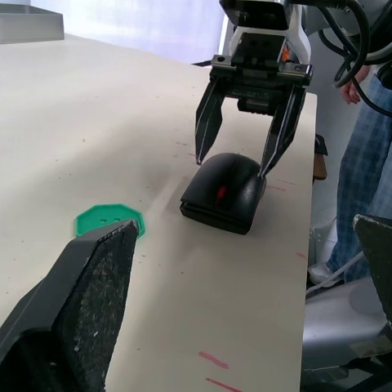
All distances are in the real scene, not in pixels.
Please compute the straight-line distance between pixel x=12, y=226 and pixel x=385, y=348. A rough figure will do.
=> Roughly 379 mm in a straight line.
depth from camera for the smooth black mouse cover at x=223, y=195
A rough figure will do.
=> Roughly 252 mm from the viewpoint.
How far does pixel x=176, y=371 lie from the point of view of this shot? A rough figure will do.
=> Estimated at 151 mm.
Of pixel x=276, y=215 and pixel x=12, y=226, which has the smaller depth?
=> Closer: pixel x=12, y=226
